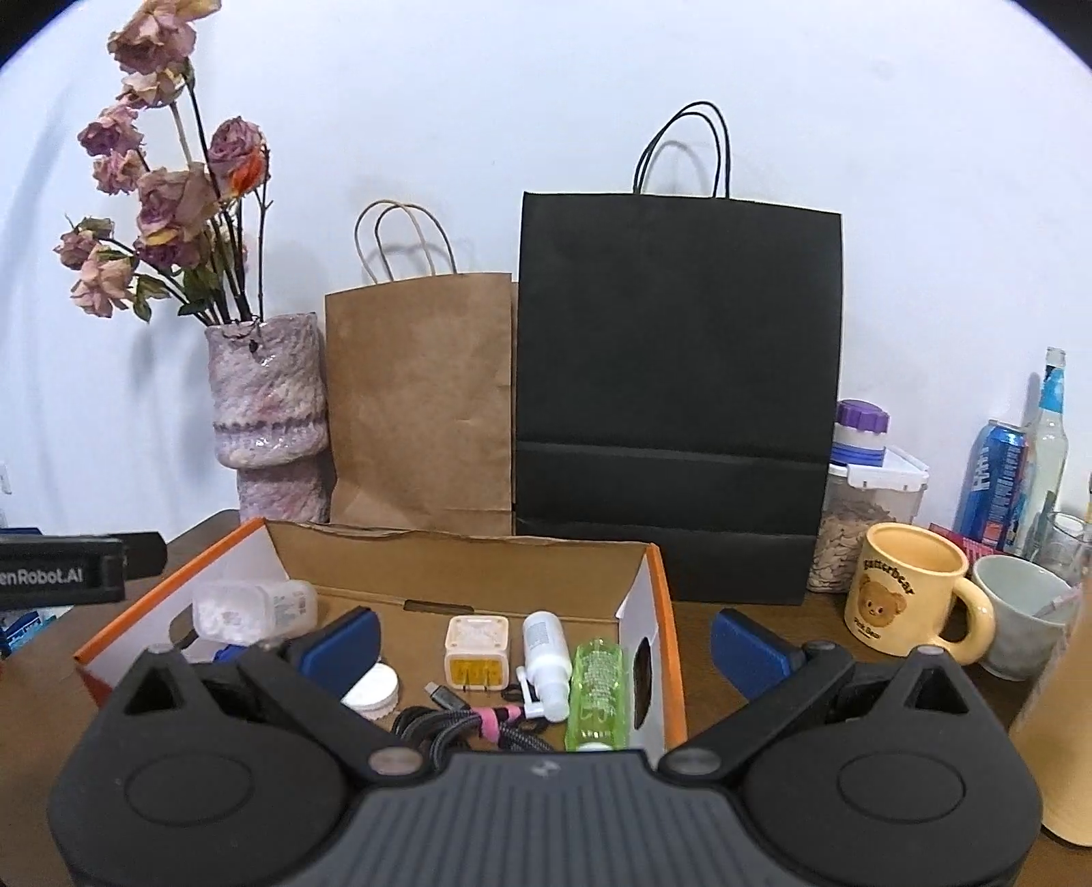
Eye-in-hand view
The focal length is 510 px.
<question>In terms of the image's left and right, which way does the cardboard box at pixel (608, 589) go to reach the bear mug at pixel (908, 580)?</question>
<answer>right</answer>
<question>The white bottle at pixel (547, 663) stays put; if you carried the bear mug at pixel (908, 580) there, would you move it right or left across the image?</question>
<answer>left</answer>
<question>The bear mug at pixel (908, 580) doesn't move. Which way, right or left, does the green bottle at pixel (597, 697) need to travel in the image to reach it?</question>
<answer>right</answer>
